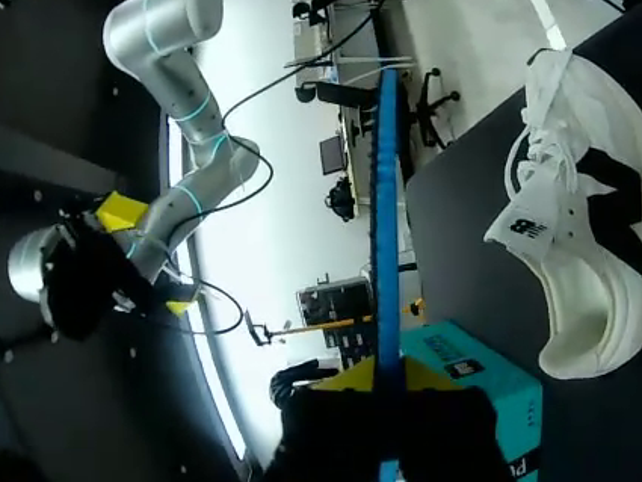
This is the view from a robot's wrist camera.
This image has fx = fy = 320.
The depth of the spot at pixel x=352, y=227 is 320.9 cm.
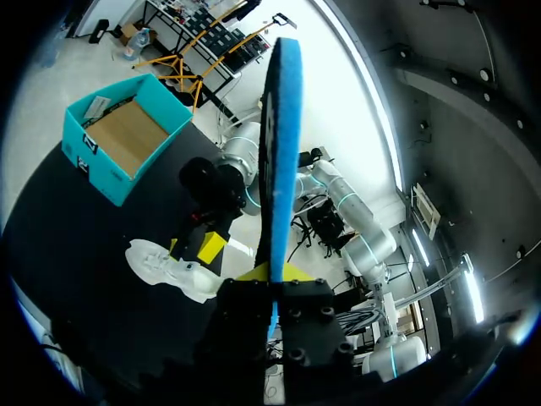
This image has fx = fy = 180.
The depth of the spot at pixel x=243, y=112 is 293.3 cm.
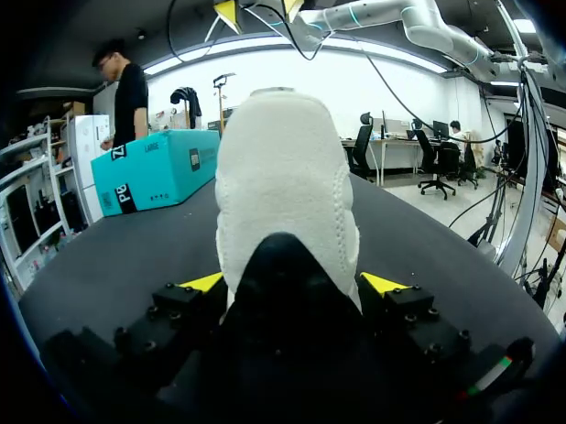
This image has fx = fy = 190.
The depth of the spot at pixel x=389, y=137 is 273.6 cm.
